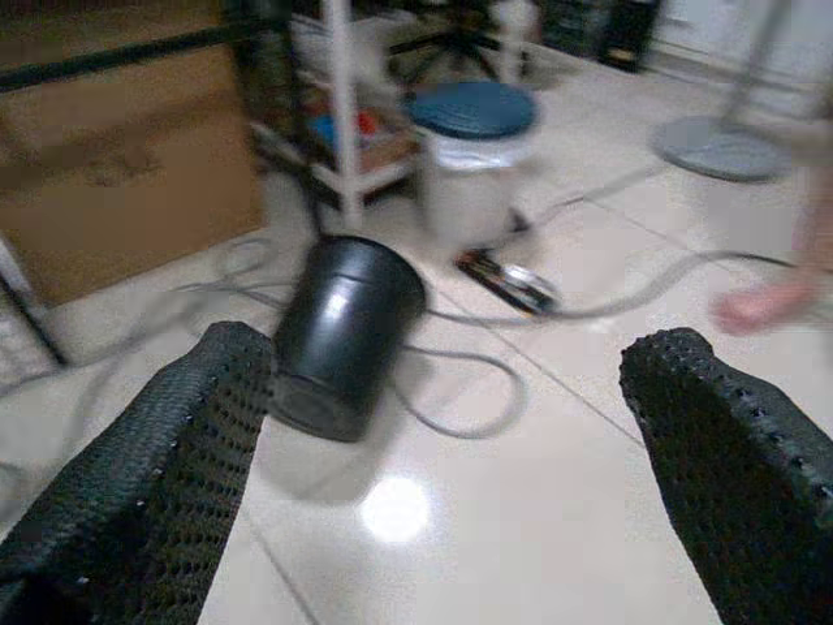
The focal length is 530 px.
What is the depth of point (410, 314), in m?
0.840
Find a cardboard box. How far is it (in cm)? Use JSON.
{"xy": [128, 172], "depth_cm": 98.6}
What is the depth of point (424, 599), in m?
0.682
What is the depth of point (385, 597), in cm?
68.5
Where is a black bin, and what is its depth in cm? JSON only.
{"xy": [357, 305], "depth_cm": 77.8}
